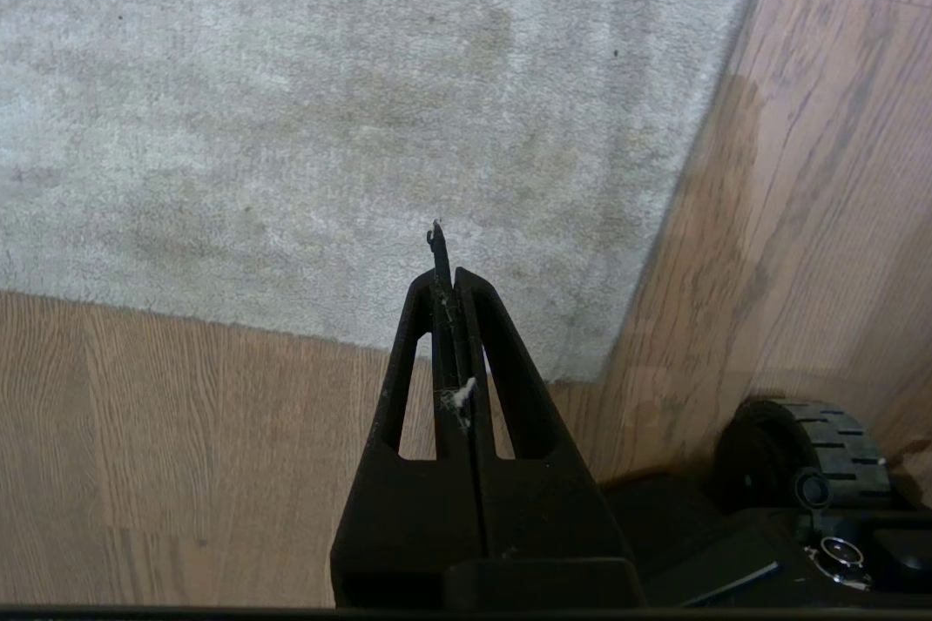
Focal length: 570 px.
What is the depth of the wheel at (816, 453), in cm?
48.3
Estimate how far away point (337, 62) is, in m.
0.42
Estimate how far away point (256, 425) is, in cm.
57.2
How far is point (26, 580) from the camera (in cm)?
70.8
